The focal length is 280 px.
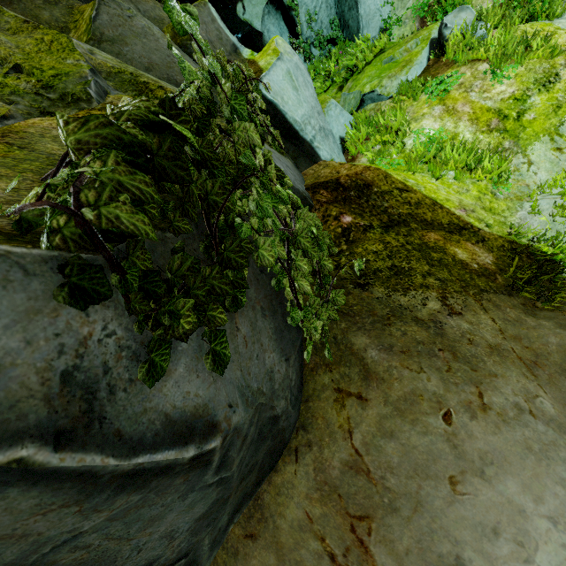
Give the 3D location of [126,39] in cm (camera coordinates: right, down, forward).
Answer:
(-184, -286, 333)

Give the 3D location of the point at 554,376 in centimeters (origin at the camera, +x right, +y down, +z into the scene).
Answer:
(245, 84, 256)

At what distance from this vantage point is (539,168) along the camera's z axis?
4609 millimetres

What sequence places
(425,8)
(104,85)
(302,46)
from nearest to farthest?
(104,85) < (425,8) < (302,46)

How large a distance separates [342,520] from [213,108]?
2750mm

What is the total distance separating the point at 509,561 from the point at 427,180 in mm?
4310

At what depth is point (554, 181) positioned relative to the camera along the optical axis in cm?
405

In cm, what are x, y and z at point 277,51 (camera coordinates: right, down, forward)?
(-9, -366, 448)

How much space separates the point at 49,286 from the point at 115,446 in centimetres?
49

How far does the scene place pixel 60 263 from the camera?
0.79 m

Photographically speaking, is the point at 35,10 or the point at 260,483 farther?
the point at 35,10

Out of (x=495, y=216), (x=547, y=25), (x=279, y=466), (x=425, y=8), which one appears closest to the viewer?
(x=279, y=466)

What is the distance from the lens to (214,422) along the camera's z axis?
43.0 inches

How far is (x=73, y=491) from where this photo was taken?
2.57 feet

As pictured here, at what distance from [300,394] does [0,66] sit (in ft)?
11.0

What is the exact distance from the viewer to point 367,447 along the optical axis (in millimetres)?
1909

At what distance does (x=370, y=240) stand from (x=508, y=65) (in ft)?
17.6

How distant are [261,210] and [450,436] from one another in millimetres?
2016

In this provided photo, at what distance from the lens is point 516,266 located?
357 cm

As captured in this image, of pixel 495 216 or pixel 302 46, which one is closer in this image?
pixel 495 216

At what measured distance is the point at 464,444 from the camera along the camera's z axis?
2.00 meters

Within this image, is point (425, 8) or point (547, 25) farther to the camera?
point (425, 8)

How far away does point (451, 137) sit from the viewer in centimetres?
510
